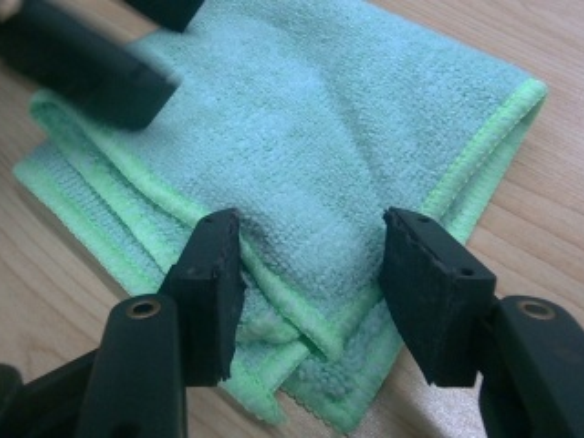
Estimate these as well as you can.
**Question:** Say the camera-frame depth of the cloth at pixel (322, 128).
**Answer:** 0.114m

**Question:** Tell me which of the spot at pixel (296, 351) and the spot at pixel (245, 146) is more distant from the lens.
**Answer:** the spot at pixel (245, 146)

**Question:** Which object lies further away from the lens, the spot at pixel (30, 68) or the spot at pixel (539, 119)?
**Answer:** the spot at pixel (539, 119)

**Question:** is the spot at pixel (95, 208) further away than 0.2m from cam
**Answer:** no

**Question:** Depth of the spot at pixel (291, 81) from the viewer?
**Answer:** 0.129m

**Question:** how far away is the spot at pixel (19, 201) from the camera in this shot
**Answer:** 0.130m

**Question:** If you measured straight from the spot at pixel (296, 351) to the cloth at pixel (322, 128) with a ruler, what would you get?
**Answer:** 0.062m

